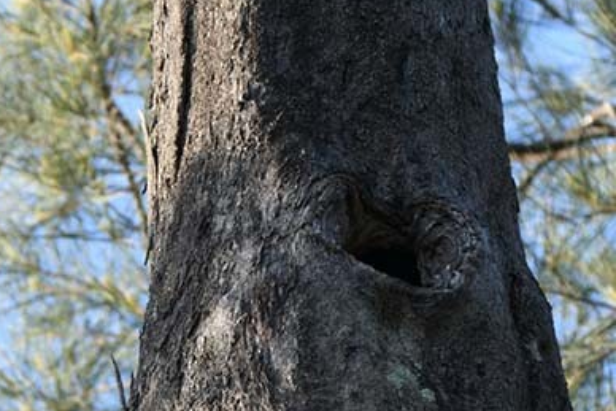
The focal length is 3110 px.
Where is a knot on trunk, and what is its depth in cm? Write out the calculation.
Position in the image: (407, 237)
Opposite edges: (324, 202), (475, 264)
Size in pixels = sqrt((475 - 324)^2 + (264 - 202)^2) = 163 px
Real size ≈ 14.1 cm
Distance from the camera = focal length * real size / size in pixels = 3110 * 14.1 / 163 = 269.0 cm
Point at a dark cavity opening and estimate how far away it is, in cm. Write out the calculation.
Position in the image: (391, 261)
Opposite edges: (350, 249), (419, 272)
Size in pixels = sqrt((419 - 350)^2 + (272 - 249)^2) = 73 px
Real size ≈ 6.5 cm
Distance from the camera = focal length * real size / size in pixels = 3110 * 6.5 / 73 = 276.9 cm
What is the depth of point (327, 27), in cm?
276.0
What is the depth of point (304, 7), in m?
2.771
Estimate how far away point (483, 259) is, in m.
2.666
